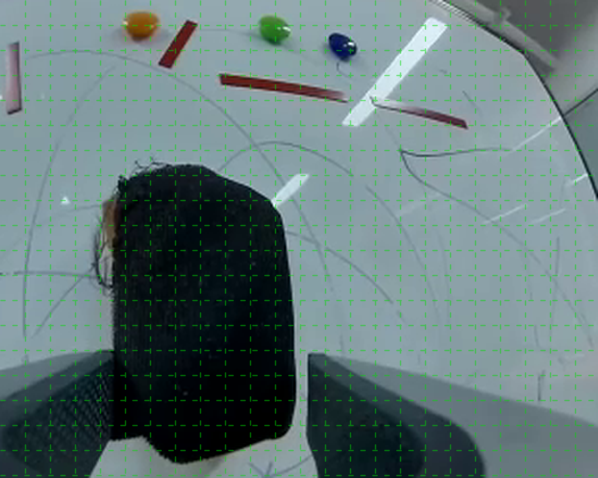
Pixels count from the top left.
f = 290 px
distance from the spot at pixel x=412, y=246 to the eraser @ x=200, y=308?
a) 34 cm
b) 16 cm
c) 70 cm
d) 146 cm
b) 16 cm
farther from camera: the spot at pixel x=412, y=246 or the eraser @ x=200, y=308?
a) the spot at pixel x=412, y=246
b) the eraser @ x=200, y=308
a) the spot at pixel x=412, y=246
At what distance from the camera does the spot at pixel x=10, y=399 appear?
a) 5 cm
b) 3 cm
a) 5 cm
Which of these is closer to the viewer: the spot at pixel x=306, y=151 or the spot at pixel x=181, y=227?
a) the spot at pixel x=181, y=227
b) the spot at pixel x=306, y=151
a) the spot at pixel x=181, y=227
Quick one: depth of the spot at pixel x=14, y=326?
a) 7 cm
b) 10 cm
b) 10 cm
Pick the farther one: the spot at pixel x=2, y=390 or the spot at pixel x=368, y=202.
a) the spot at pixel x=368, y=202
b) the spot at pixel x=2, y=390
a) the spot at pixel x=368, y=202
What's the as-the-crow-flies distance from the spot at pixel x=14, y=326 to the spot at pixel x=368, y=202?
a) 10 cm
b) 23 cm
b) 23 cm
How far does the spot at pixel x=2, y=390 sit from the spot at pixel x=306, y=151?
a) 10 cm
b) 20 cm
b) 20 cm
